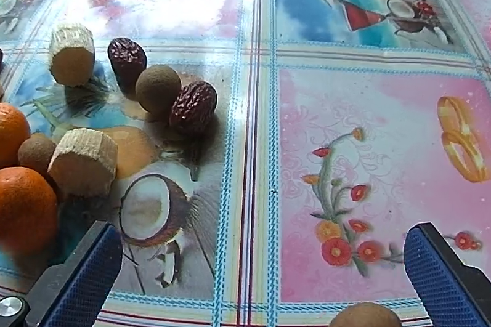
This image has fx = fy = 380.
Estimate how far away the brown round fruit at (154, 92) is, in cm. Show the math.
True size: about 2.3 cm
Edge pixels: (145, 109), (169, 66)
Size in pixels = sqrt((169 - 145)^2 + (109 - 66)^2) = 49 px
Depth = focal length * true size / size in pixels = 380 * 2.3 / 49 = 17.8 cm
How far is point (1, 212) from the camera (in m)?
0.116
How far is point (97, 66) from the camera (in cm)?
20.3
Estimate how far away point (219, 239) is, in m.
0.145
